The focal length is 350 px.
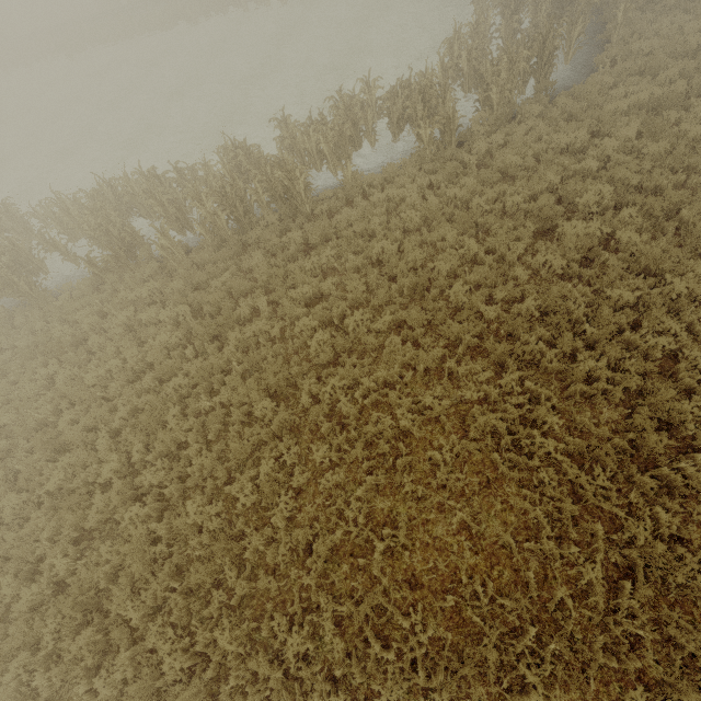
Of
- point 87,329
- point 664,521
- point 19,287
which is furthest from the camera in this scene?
point 19,287

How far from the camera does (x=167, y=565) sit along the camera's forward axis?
662cm

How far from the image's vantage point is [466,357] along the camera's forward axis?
24.6ft

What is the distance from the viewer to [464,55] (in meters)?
12.3

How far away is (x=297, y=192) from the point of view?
35.3 feet

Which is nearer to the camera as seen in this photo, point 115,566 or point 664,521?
point 664,521

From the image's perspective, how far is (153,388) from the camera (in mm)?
9266

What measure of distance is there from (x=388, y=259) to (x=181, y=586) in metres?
8.62

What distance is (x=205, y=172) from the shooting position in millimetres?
12164

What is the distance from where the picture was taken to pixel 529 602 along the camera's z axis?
18.0 feet

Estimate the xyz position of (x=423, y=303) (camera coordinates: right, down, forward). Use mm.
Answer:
(1784, -1140, 8586)

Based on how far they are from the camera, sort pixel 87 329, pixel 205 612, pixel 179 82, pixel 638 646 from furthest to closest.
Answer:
pixel 179 82, pixel 87 329, pixel 205 612, pixel 638 646

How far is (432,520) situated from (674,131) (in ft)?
41.1

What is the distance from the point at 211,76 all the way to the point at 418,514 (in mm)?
27290

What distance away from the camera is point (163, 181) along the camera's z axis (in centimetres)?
1274

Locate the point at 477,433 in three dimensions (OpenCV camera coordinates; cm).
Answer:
(251, 164, 696)

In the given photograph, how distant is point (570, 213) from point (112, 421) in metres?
13.0

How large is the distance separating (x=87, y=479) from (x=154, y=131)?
19.5m

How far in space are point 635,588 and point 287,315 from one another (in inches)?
333

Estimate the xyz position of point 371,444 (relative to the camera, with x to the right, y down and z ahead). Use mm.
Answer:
(446, 1956, 7320)

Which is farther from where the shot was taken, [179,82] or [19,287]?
[179,82]

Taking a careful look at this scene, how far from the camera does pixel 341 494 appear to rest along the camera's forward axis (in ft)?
22.8

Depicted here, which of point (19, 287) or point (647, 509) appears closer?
point (647, 509)
